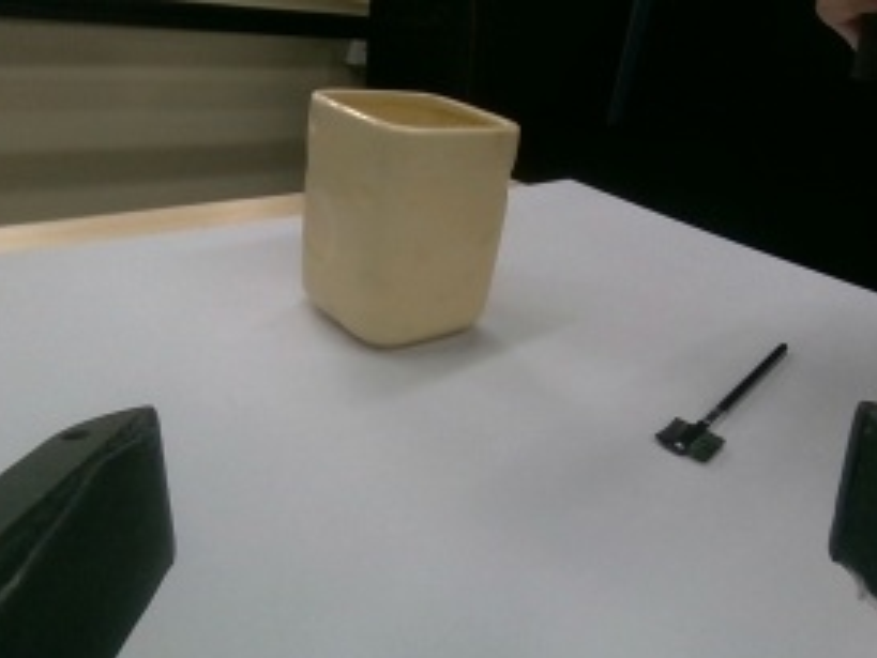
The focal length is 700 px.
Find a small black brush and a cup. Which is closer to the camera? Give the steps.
Small black brush: pixel (721, 406), depth ≈ 34.7 cm
Cup: pixel (406, 216), depth ≈ 31.1 cm
Compare the depths: 31.1 < 34.7
Closer: cup
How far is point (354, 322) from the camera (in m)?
0.345
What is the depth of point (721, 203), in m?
1.024
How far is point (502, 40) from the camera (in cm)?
136.1
